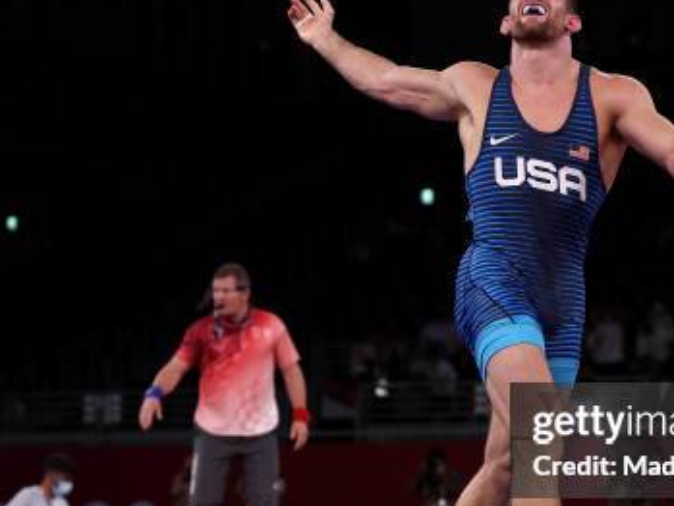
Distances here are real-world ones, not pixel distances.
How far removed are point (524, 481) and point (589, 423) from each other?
981 cm

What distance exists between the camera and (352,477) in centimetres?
1798

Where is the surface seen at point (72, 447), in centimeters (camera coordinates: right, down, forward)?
(-275, 202, 1928)

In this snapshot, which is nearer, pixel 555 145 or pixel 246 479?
pixel 555 145

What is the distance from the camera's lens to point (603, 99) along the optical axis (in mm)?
5386

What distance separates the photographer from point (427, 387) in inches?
748

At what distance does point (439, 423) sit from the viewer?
1834 cm

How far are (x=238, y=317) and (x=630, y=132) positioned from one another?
5055 mm

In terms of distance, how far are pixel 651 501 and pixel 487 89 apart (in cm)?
1037

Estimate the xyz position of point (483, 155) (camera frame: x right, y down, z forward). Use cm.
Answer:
(43, -29, 541)

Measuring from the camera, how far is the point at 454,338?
1992cm

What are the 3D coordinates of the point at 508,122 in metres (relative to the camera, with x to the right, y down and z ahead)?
(0.50, -0.38, 5.37)

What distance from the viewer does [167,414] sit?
20035mm

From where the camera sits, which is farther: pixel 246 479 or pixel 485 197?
pixel 246 479

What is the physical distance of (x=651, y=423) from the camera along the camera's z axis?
16.0 m

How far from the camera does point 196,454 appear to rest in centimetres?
1019

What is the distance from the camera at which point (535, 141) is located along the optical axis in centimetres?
532

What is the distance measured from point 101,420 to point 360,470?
10.7ft

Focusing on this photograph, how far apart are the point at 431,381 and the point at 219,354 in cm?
862

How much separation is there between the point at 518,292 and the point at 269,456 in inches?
197
